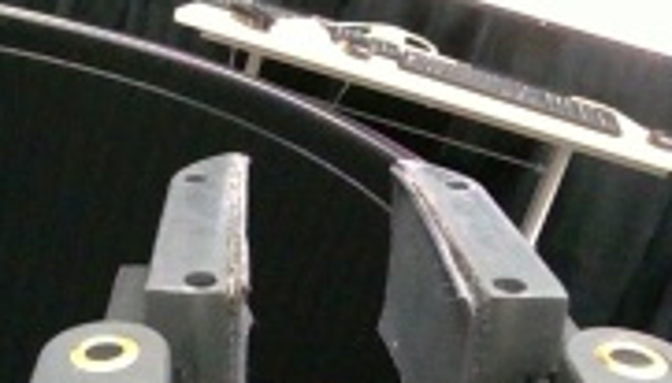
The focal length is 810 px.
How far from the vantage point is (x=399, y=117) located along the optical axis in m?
1.99

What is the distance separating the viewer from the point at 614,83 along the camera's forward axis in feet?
6.70

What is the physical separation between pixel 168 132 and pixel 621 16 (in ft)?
5.26

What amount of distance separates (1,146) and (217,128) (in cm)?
7.5

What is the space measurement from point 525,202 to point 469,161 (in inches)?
6.35

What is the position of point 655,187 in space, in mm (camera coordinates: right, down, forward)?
(789, -11, 2110)

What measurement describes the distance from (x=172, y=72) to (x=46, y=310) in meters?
0.09

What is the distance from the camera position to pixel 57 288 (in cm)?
27.1

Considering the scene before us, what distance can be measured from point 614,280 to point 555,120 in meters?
0.83

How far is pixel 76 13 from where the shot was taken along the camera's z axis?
207.2 cm

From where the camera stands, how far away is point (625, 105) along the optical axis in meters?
2.06

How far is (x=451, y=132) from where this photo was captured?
1.95 meters

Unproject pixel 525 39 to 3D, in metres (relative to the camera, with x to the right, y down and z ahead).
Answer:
(0.454, -0.372, 2.017)

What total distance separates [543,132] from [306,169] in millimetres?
1267

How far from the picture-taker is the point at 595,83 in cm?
204.6

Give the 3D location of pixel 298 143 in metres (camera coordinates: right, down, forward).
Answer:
(-0.013, -0.016, 0.268)

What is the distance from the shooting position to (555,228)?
84.79 inches

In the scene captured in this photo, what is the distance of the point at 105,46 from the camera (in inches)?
10.88
